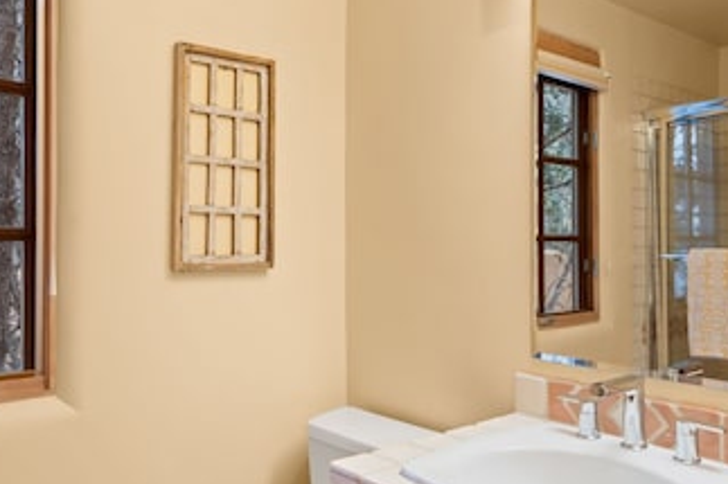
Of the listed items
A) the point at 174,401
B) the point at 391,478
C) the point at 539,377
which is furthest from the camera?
the point at 174,401

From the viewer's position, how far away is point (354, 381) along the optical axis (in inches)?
82.2

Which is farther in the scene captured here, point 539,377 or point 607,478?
point 539,377

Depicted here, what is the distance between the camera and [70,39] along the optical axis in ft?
5.48

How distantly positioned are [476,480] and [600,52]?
951 mm

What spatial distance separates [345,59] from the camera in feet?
6.99

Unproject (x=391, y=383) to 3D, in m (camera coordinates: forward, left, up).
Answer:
(1.93, -0.09, -0.43)

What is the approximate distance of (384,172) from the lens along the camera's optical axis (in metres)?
1.96

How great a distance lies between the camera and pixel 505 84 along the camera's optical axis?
1.60m

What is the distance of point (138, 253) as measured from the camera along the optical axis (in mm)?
1754

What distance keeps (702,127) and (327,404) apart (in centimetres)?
139

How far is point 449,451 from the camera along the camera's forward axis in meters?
1.21

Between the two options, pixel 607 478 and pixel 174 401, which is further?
pixel 174 401

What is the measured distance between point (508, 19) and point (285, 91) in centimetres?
74

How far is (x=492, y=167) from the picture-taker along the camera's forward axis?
1.63 m

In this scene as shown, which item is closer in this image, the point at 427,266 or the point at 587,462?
the point at 587,462

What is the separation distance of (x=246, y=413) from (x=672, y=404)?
47.1 inches

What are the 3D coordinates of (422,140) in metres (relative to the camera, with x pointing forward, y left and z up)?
(1.83, -0.17, 0.29)

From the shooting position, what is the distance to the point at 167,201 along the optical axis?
1797mm

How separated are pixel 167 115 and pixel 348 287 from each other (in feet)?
2.51

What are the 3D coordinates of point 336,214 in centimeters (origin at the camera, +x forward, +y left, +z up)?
(212, 8, 9)

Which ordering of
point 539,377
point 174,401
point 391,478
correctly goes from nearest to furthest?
point 391,478 < point 539,377 < point 174,401

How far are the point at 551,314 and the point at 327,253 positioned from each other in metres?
0.83
